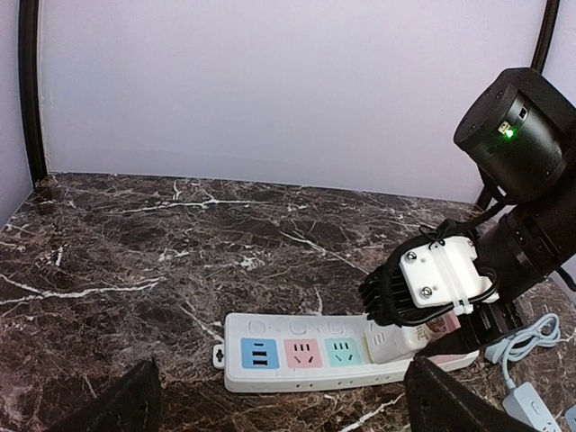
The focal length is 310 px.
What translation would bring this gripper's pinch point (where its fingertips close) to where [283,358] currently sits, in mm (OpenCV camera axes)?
(0, 77, 175)

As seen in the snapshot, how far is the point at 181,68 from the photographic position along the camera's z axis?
1.627 ft

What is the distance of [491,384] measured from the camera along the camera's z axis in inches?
11.39

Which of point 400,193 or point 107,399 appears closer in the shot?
point 107,399

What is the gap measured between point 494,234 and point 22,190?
73.7 centimetres

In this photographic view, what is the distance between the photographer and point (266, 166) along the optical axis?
2.091ft

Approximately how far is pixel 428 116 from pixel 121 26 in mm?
673

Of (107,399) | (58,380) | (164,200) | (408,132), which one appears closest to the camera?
(107,399)

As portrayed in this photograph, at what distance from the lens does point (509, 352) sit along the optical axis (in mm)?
318

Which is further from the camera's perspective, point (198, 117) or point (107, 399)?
point (198, 117)

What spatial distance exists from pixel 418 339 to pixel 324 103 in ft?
1.600

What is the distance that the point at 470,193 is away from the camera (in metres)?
0.808

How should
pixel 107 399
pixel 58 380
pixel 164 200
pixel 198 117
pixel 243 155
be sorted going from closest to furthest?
pixel 107 399
pixel 58 380
pixel 164 200
pixel 198 117
pixel 243 155

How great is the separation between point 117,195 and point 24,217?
0.173 metres

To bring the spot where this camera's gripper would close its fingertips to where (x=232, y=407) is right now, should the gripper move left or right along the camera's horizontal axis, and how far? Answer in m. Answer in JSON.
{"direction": "left", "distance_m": 0.046}

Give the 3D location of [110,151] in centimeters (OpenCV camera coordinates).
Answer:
(-34.3, -13.2, 54.9)

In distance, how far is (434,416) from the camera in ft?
0.245

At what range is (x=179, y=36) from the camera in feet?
1.518

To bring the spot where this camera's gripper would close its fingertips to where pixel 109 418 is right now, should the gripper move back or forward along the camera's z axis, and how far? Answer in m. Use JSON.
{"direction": "back", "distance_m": 0.036}

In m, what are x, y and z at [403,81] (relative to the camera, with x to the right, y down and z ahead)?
(0.264, -0.292, 0.585)

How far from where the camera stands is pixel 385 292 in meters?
0.166

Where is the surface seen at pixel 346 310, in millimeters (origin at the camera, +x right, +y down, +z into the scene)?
(83, 118, 375)

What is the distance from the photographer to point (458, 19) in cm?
51.6

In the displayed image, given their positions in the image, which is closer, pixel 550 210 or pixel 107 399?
pixel 107 399

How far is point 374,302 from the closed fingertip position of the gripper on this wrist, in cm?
9.9

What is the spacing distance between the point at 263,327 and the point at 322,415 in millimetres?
107

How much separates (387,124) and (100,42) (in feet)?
1.999
